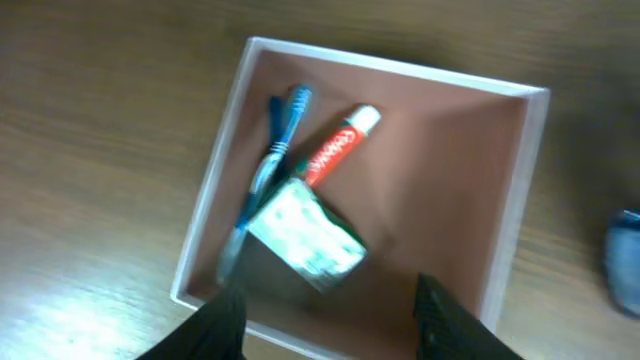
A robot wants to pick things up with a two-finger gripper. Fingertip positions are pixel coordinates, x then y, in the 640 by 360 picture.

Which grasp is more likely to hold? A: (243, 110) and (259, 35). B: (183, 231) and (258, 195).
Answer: B

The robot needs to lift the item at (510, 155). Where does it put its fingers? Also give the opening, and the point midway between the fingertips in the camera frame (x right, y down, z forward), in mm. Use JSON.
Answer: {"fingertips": [[379, 136], [397, 56]], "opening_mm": 64, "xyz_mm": [54, -63, 244]}

